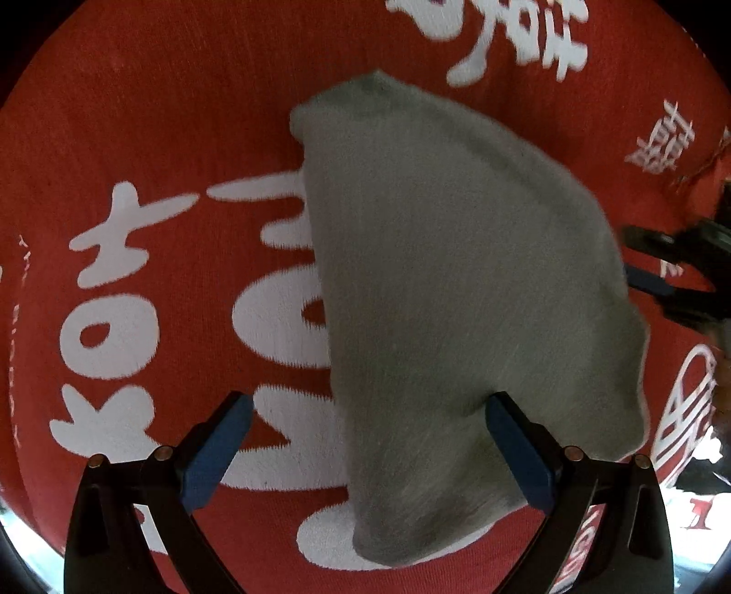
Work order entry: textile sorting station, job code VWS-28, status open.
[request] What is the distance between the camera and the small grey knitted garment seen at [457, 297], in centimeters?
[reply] The camera is 12.4 centimetres from the small grey knitted garment seen at [457, 297].
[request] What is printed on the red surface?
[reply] It has large white characters printed on it.
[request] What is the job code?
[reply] The job code is VWS-28.
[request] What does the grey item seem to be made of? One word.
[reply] Fabric
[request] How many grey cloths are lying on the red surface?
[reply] Just one
